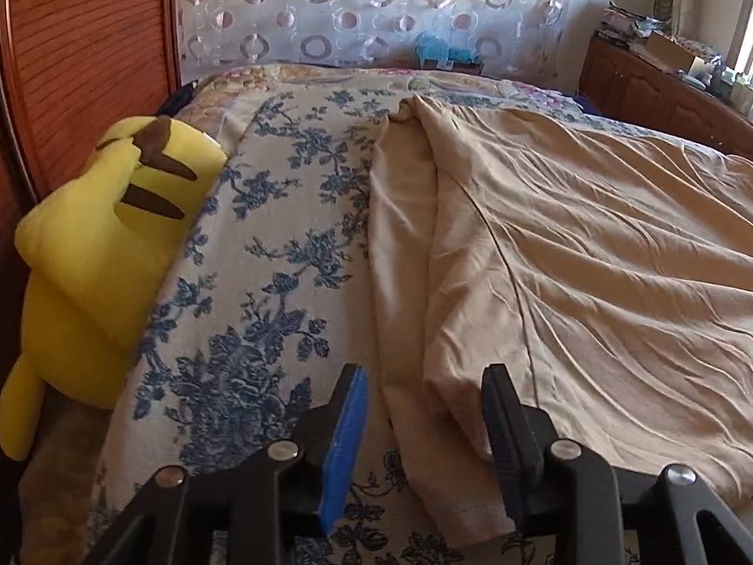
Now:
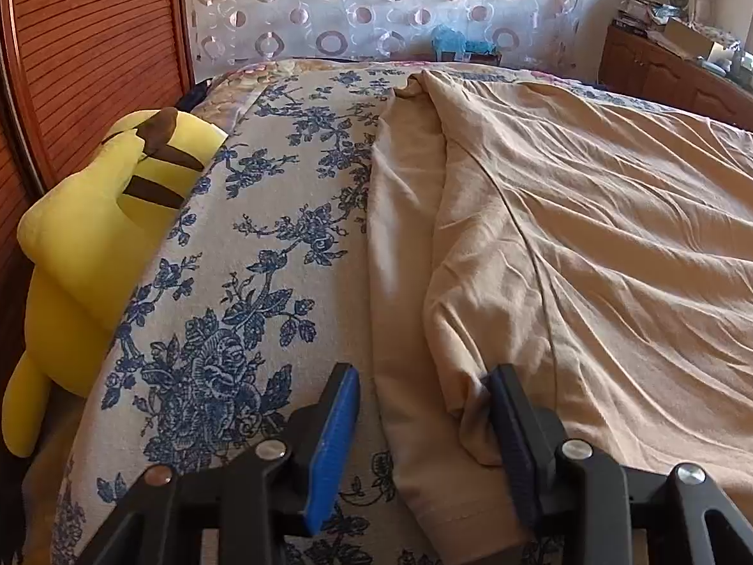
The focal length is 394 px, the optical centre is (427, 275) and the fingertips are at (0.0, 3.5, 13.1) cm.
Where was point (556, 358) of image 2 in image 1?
[534, 371]
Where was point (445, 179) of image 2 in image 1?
[437, 208]
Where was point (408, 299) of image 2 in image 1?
[409, 320]
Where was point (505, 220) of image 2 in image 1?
[491, 251]
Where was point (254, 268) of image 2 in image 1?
[268, 289]
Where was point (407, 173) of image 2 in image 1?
[402, 201]
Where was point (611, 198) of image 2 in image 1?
[585, 228]
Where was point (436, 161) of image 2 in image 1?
[428, 189]
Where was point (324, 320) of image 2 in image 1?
[336, 338]
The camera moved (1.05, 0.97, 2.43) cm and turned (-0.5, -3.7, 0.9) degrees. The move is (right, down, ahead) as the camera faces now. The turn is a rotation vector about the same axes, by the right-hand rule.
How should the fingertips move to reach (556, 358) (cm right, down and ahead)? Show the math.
In image 1: (534, 371)
Lens distortion: too large to triangulate
Estimated depth ~ 11.8 cm
Right of the camera ~ 4.1 cm
Down from the camera ~ 2.7 cm
Offset = (right, down, depth) - fingertips = (4.1, 2.7, 11.8) - (0.0, 3.5, 13.1) = (4.1, -0.8, -1.3) cm
Between the fingers? maybe
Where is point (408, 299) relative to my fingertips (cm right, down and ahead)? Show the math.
In image 1: (409, 320)
Lens distortion: small
With the camera's turn undone = (409, 320) rotated by (0.5, 3.7, -0.9) degrees = (435, 317)
Parallax in x = 435 - 408 = 27 px
Pixels from centre = 435 - 427 = 8 px
Depth = (focal length * move right - pixels from centre * move ahead) / parallax = (394 * 1.05 - 8 * 2.43) / 27 = (413.7 - 19.44) / 27 = 394.26 / 27 = 14.6 cm
Right of the camera = (x - centre x) * depth / focal length = (408 - 427) * 14.6 / 394 = -0.7 cm
Down from the camera = (y - centre y) * depth / focal length = (299 - 275) * 14.6 / 394 = 0.9 cm
Offset = (right, down, depth) - fingertips = (-0.7, 0.9, 14.6) - (0.0, 3.5, 13.1) = (-0.7, -2.6, 1.5) cm
Between the fingers? no
